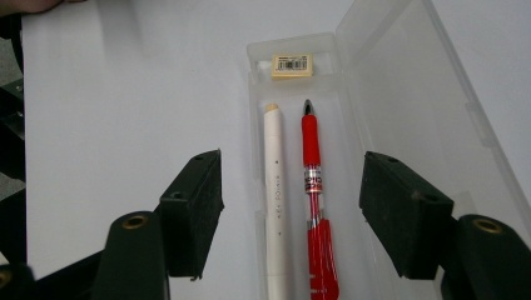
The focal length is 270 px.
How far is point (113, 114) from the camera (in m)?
0.239
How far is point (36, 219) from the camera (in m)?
0.208
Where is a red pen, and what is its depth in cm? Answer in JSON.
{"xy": [323, 276], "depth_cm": 15.7}
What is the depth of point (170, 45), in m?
0.265
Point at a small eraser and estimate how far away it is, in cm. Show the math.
Location: (292, 65)
Opposite edges: (272, 66), (312, 66)
Span in the image = 312 - 272 = 40 px
Real span ≈ 3.2 cm
Depth = focal length × real span / span in the image = 270 × 3.2 / 40 = 21.6 cm
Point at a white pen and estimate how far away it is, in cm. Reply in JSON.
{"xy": [276, 194], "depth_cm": 17.7}
